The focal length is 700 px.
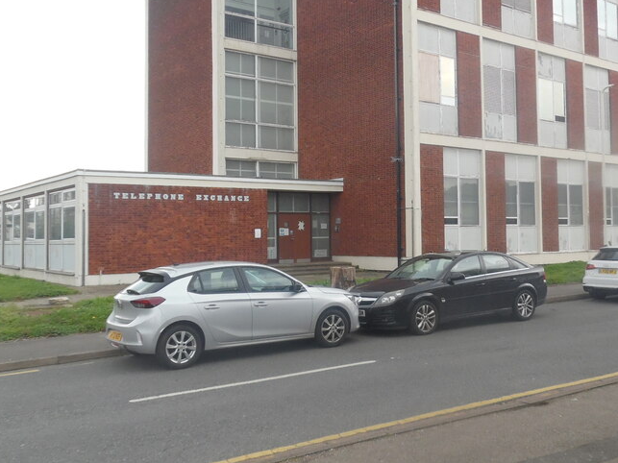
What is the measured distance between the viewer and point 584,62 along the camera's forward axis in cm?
2878

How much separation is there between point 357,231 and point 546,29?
1153 centimetres

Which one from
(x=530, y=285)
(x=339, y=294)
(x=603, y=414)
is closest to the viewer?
(x=603, y=414)

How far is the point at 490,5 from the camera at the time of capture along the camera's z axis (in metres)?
25.4

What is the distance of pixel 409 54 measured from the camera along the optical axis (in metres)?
23.1

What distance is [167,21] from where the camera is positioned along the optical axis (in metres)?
32.0

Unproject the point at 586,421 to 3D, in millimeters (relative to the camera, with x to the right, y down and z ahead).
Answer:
(2601, 1782, 6416)

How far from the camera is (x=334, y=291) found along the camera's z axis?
1153cm

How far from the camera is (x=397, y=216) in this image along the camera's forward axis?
2340 centimetres

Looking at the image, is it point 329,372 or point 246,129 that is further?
point 246,129

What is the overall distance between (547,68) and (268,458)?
2538 centimetres

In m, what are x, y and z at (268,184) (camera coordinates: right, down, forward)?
(-1.38, -1.62, 24.38)

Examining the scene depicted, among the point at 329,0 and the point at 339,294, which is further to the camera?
the point at 329,0

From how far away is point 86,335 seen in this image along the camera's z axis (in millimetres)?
12996

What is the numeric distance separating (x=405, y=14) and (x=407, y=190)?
19.7 feet

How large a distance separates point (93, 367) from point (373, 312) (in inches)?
183

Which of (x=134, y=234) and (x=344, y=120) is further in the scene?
(x=344, y=120)

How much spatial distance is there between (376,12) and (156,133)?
13070 mm

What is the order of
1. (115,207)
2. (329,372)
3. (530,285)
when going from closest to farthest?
(329,372) → (530,285) → (115,207)

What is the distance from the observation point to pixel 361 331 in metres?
13.0

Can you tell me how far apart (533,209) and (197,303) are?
19498 mm

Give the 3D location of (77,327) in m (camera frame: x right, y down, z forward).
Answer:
(-4.21, 1.74, 13.32)

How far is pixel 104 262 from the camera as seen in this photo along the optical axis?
68.8 feet
